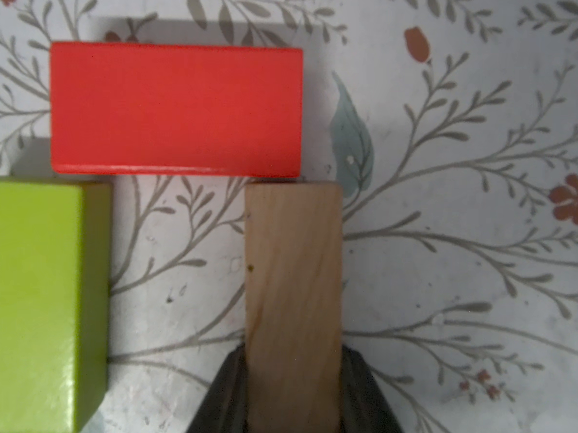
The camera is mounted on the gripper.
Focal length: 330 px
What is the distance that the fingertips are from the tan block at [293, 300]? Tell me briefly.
2.7 cm.
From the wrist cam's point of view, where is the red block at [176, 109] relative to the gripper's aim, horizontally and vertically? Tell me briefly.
Move the gripper 3.0 cm left and 6.8 cm up.
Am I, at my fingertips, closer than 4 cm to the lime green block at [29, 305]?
No.
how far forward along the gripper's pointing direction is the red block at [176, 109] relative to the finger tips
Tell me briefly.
1.4 cm more.
